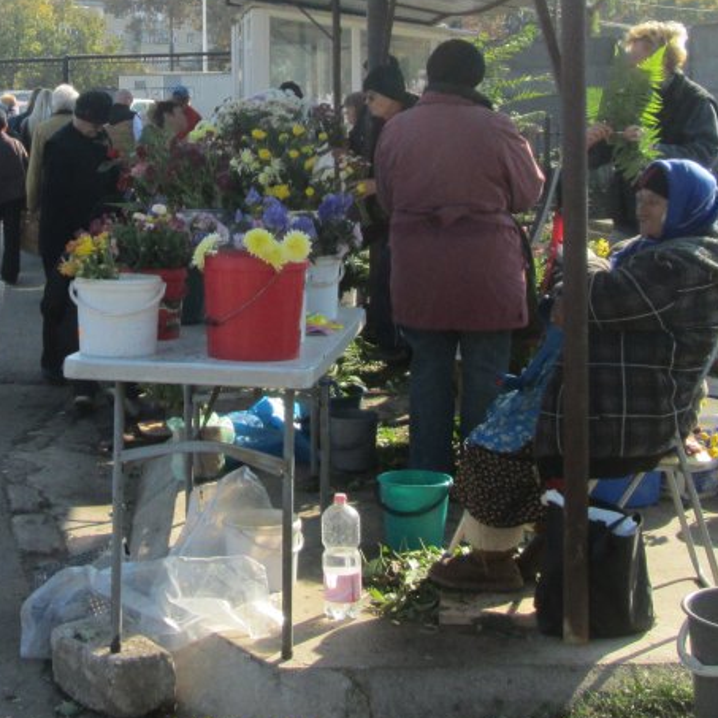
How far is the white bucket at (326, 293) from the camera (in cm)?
484.0
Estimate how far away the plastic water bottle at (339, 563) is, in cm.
420.3
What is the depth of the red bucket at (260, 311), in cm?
408.2
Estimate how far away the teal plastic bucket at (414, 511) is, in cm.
485.9
